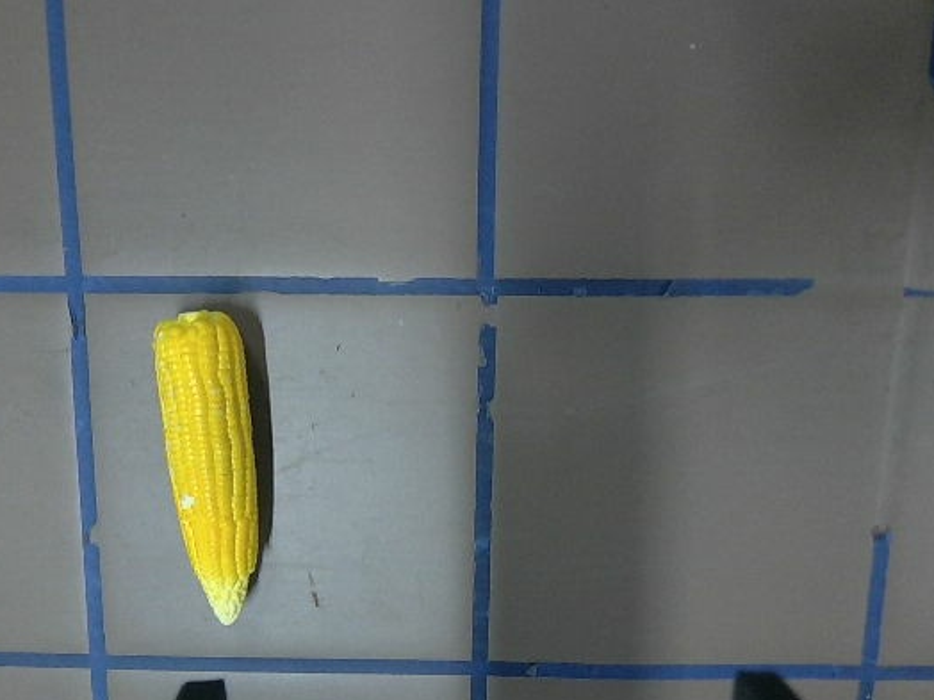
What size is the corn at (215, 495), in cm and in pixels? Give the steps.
Physical size ≈ 18.4 cm
Opposite edges: (193, 312), (231, 623)
Apparent size = √((231 - 193)² + (623 - 312)²) = 313 px
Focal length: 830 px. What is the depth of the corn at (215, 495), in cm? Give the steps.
Depth = focal length × physical size / apparent size = 830 × 18.4 / 313 = 48.8 cm
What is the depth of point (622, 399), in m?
0.485
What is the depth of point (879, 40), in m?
0.445
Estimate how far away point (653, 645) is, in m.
0.514
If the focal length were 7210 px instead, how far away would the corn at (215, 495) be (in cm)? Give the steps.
Depth = focal length × physical size / apparent size = 7210 × 18.4 / 313 = 423.8 cm
